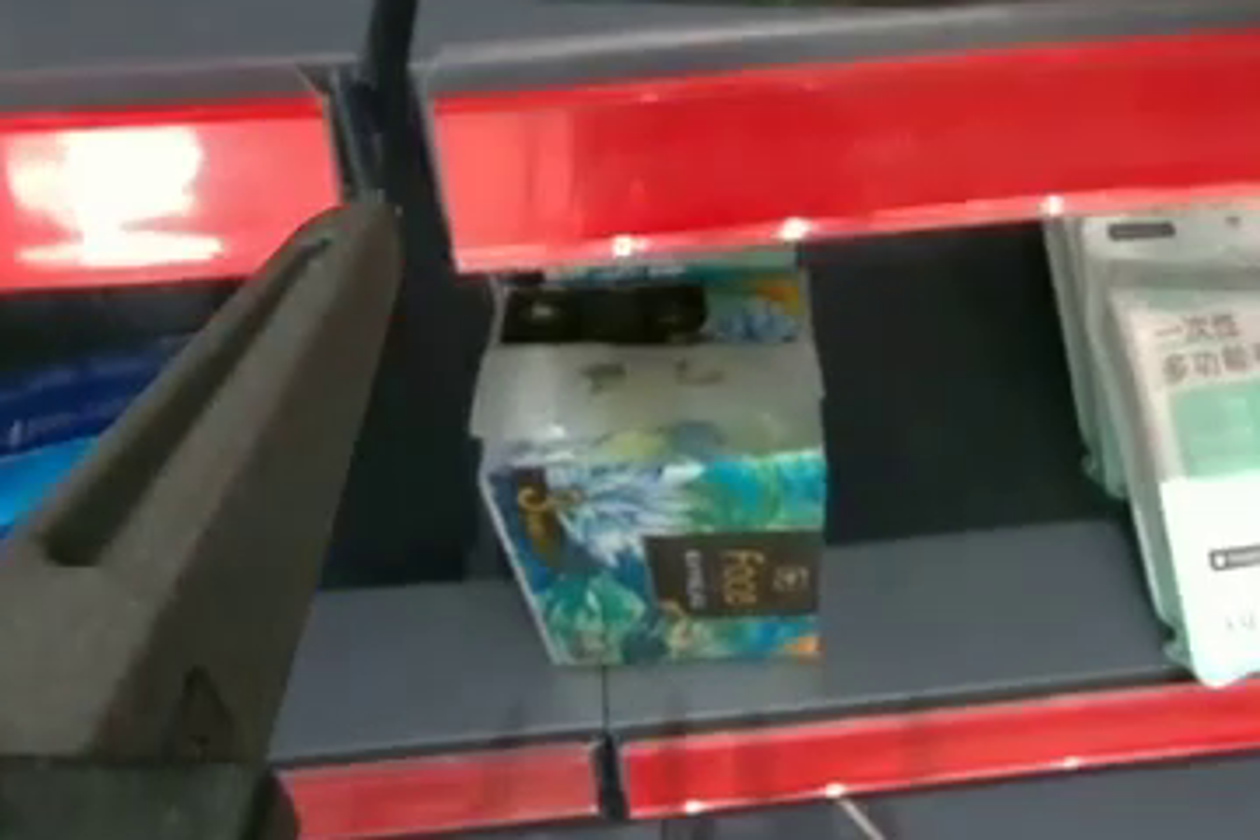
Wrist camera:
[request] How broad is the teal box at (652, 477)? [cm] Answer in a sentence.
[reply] The real width of the teal box at (652, 477) is roughly 13.3 centimetres.
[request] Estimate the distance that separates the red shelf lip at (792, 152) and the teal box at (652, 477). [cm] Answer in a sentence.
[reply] From the red shelf lip at (792, 152) to the teal box at (652, 477) it is 22.2 centimetres.
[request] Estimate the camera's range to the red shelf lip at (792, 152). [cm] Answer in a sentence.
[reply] The distance between the camera and the red shelf lip at (792, 152) comes out to 25.6 centimetres.
